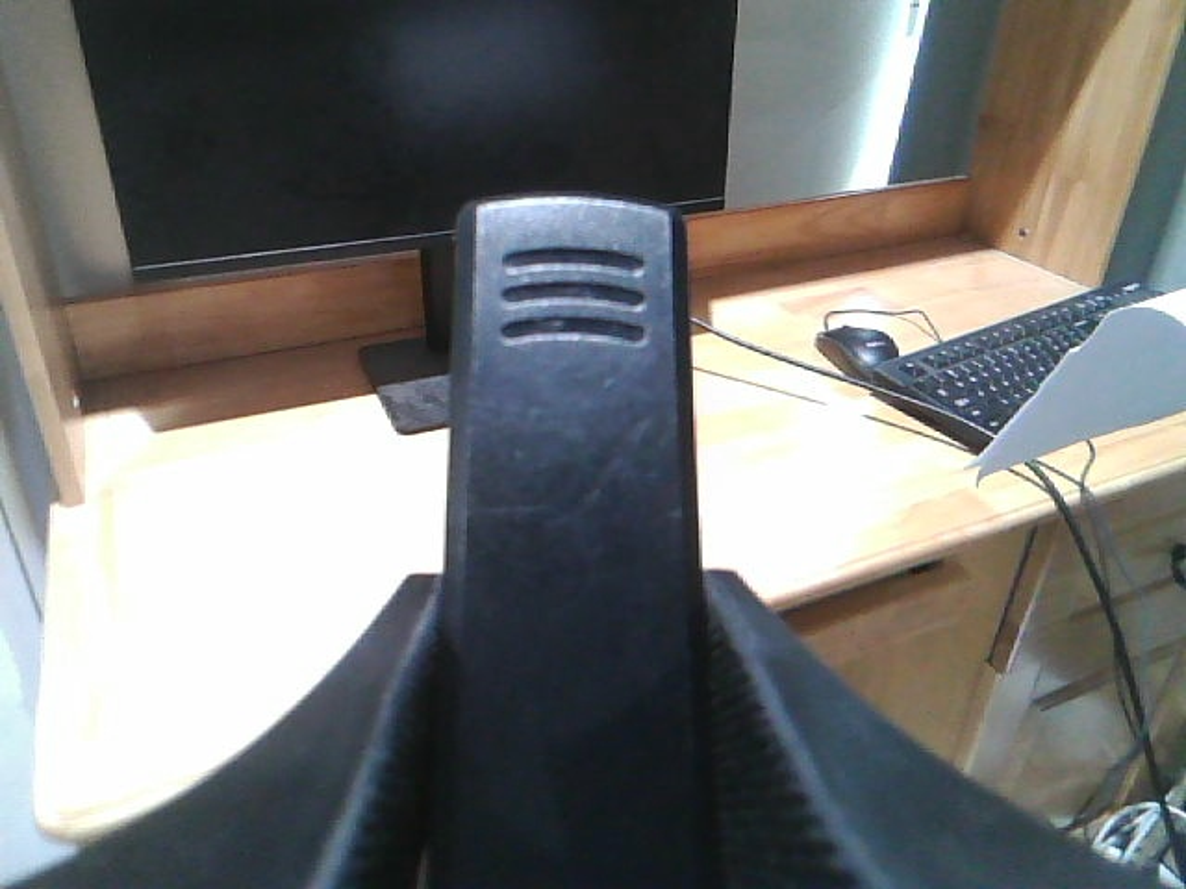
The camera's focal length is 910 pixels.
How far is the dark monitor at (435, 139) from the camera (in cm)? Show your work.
True size ~ 52.0 cm
Edge pixels: (104, 139), (727, 139)
Size in the image = 727 - 104 = 623 px
Distance from the camera = focal length * true size / size in the image = 910 * 52.0 / 623 = 76.0 cm
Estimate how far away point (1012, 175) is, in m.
1.208
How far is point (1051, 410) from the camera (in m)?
0.344
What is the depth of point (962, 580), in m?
0.737
